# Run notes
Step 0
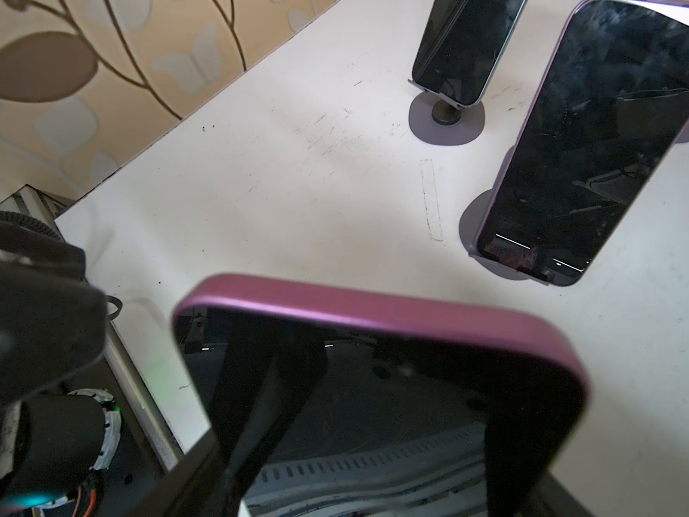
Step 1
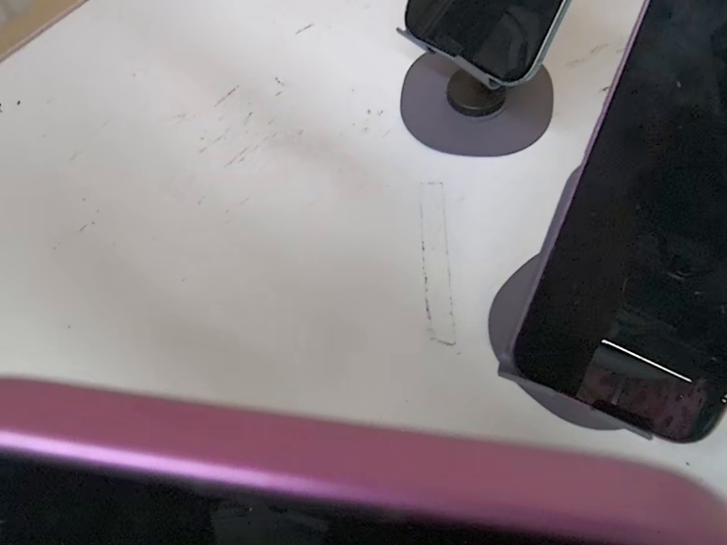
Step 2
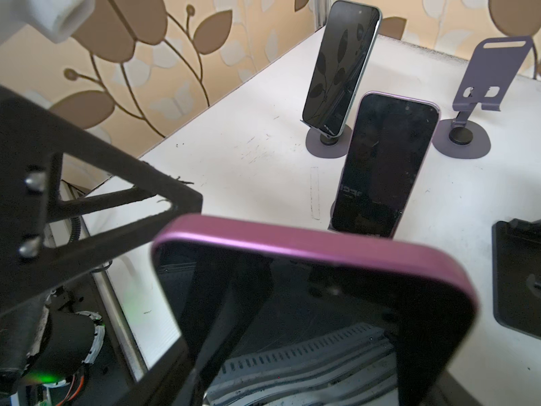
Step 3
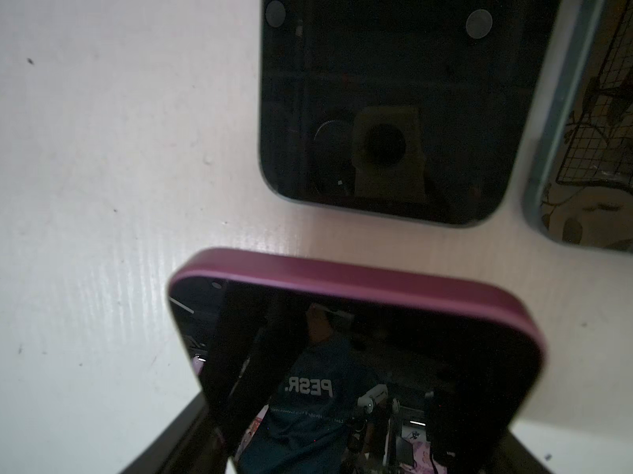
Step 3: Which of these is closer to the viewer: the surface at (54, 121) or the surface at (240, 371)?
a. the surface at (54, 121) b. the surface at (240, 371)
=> b
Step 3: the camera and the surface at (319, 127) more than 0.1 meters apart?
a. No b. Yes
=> a
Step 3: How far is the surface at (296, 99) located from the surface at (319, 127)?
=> 0.010 meters
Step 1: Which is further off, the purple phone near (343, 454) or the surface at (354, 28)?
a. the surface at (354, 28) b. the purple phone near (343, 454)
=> a
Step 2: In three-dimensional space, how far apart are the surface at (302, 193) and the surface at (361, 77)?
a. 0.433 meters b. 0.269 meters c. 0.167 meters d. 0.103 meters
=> c
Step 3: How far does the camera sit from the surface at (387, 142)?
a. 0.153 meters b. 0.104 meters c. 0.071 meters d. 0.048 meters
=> c
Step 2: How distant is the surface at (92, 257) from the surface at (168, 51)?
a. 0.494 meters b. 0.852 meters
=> a
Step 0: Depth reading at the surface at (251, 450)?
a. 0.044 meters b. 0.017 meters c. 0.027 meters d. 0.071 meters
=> d
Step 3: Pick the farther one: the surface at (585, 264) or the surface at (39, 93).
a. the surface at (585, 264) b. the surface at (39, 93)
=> b
